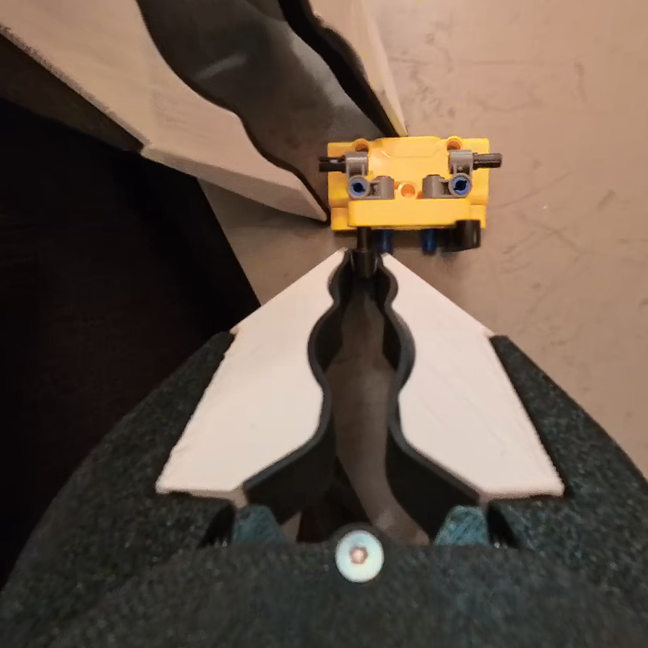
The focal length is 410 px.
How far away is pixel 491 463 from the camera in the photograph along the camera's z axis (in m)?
0.067

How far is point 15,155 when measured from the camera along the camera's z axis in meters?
0.169

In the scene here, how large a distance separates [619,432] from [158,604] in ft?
0.533

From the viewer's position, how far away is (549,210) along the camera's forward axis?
13.9cm

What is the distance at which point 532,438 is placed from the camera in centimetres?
7.0

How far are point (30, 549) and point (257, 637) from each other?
0.036 metres

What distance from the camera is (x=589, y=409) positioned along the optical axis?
0.486 feet

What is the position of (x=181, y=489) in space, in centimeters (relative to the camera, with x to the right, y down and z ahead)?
(-2.1, 2.5, 6.9)

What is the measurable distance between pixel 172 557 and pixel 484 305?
0.126m

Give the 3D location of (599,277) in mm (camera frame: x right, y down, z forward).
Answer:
(102, -18, 139)

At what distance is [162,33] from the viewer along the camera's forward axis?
6.04 inches

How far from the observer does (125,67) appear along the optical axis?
9.4 centimetres

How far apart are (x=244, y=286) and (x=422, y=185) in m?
0.083

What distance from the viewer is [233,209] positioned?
0.160m

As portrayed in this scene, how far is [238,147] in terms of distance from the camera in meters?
0.113

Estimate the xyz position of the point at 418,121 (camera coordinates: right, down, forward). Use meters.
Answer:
(0.035, -0.075, 0.142)
